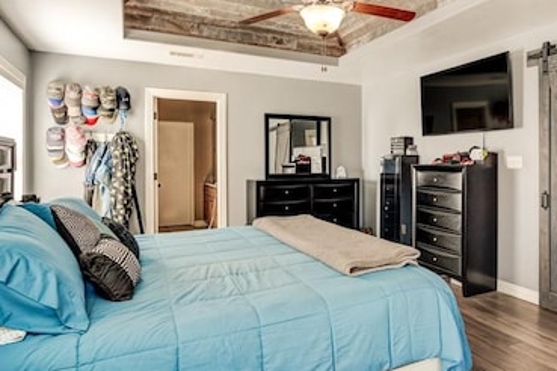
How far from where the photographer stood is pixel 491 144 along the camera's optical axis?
369 centimetres

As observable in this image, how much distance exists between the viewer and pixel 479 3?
2.74 meters

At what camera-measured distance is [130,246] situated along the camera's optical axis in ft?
8.05

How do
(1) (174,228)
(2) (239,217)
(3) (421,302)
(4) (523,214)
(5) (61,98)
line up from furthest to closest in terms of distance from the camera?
(1) (174,228) > (2) (239,217) > (5) (61,98) > (4) (523,214) > (3) (421,302)

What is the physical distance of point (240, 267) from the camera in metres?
2.24

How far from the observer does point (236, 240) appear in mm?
2970

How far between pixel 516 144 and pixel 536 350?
184cm

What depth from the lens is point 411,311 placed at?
1.83 m

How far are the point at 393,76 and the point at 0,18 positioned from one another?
4.18m

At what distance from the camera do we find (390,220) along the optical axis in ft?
16.6

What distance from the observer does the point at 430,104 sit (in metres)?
4.26

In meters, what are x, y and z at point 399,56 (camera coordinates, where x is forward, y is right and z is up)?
(4.29, 1.41, 1.50)

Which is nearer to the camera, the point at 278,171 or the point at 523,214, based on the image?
the point at 523,214

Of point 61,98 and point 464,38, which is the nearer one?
point 464,38

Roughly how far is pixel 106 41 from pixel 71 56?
29.4 inches

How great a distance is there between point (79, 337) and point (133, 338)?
0.17m

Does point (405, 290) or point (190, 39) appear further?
point (190, 39)

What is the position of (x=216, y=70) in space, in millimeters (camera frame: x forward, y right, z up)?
(5134, -748, 1496)

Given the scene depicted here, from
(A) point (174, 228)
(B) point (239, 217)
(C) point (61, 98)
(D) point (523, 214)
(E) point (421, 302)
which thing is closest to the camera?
(E) point (421, 302)

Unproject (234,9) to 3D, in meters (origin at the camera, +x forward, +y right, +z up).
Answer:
(4.42, -0.46, 1.98)

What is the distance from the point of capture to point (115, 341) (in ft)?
4.83

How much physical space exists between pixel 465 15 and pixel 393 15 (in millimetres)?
964

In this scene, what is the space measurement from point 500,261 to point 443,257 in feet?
1.84
